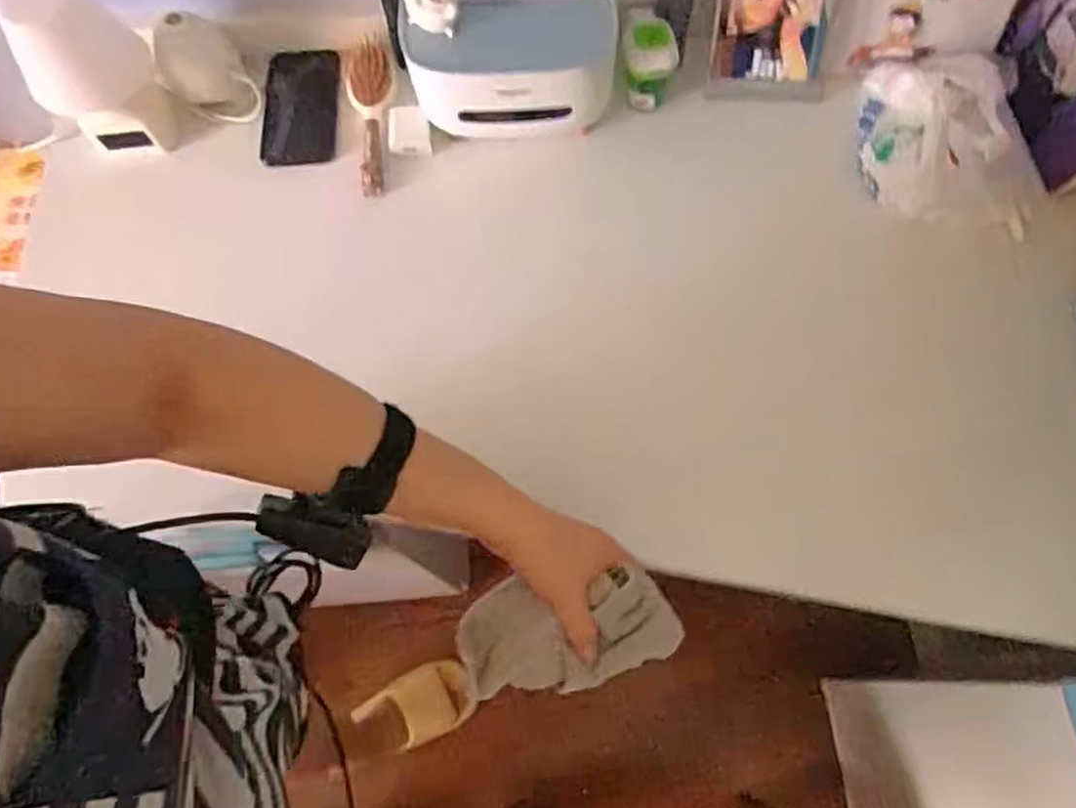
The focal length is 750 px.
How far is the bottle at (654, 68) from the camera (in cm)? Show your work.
Endpoints: (650, 14), (650, 111)
Actual span ~ 10.2 cm
Apparent span = 111 - 14 = 97 px
Distance from the camera = focal length * actual span / apparent span = 750 * 10.2 / 97 = 78.9 cm
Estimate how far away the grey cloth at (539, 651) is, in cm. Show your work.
Endpoints: (455, 648), (683, 626)
Actual span ~ 15.8 cm
Apparent span = sqrt((683 - 455)**2 + (648 - 626)**2) = 229 px
Distance from the camera = focal length * actual span / apparent span = 750 * 15.8 / 229 = 51.7 cm
